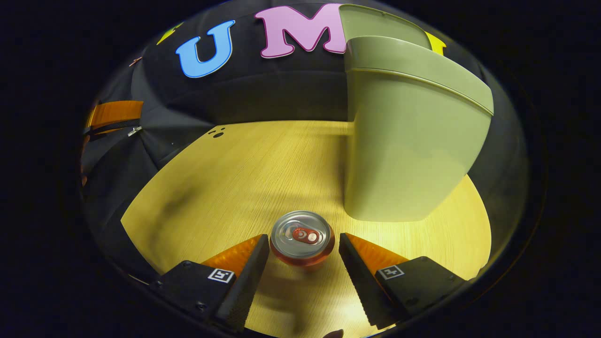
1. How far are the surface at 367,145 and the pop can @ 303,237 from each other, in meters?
0.117 meters or so.
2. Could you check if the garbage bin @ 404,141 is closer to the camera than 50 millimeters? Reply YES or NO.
NO.
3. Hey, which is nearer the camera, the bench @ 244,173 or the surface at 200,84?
The bench @ 244,173 is closest.
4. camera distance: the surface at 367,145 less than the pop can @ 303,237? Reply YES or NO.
NO.
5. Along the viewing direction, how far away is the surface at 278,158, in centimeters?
That's 40.0 centimeters.
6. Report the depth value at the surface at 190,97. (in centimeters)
Roughly 48.9 centimeters.
